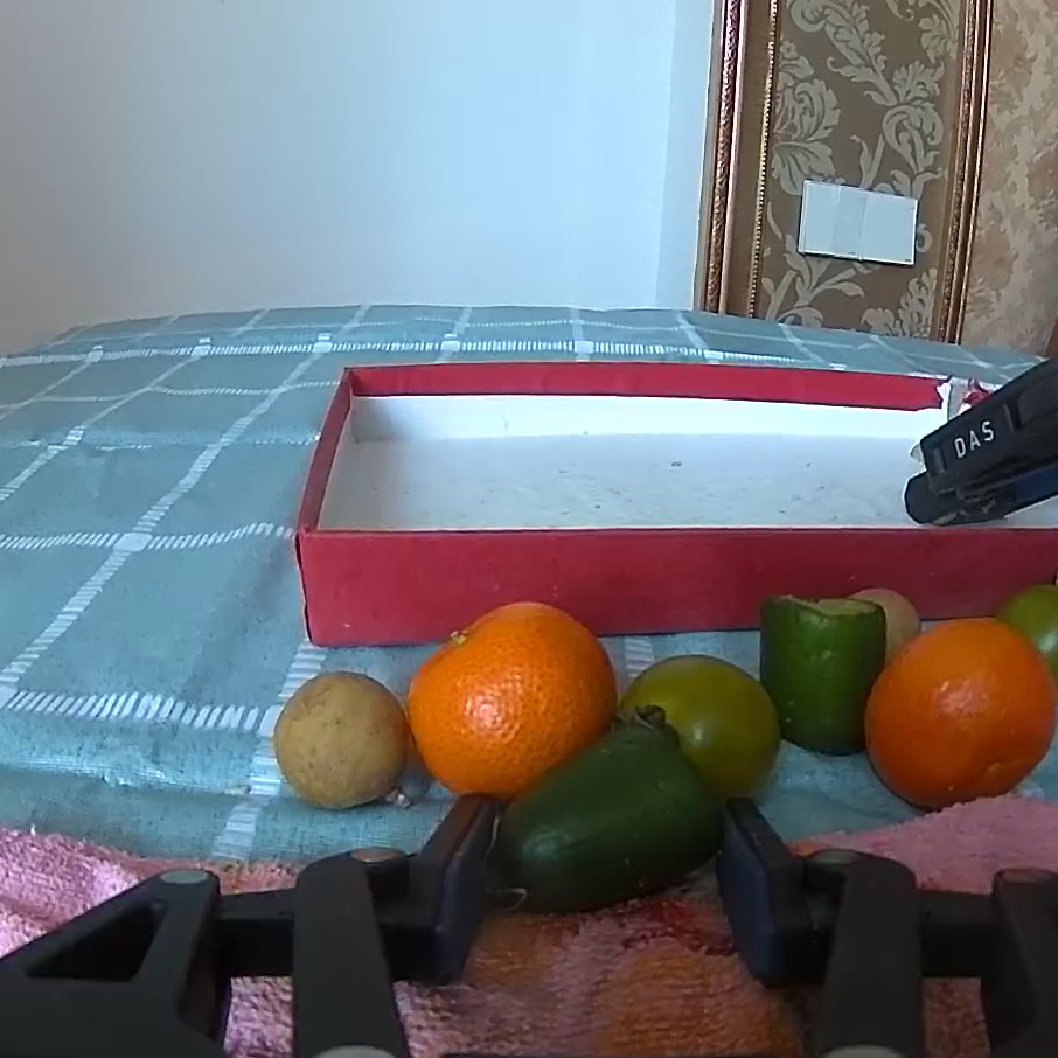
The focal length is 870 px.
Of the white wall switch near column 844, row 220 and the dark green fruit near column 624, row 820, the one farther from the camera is the white wall switch.
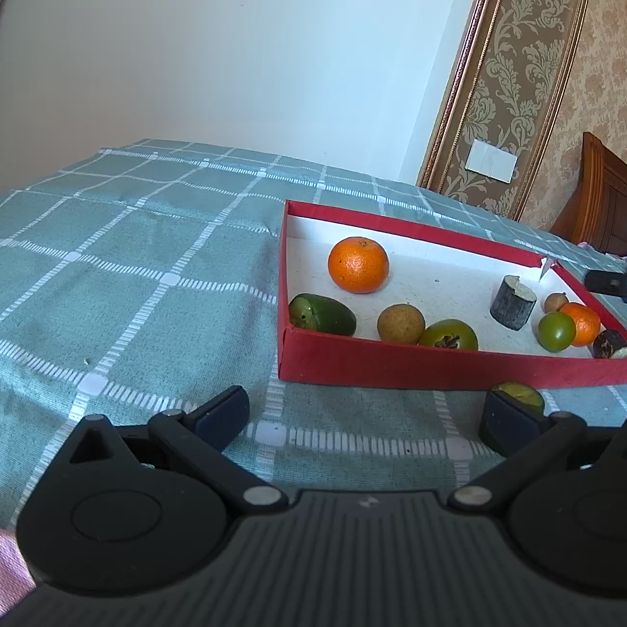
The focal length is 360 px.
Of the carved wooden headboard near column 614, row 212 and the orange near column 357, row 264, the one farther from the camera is the carved wooden headboard.
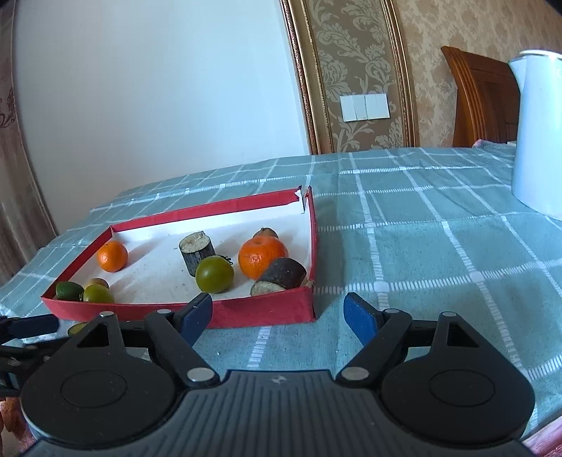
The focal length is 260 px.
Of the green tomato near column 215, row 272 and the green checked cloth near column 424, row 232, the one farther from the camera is the green checked cloth.
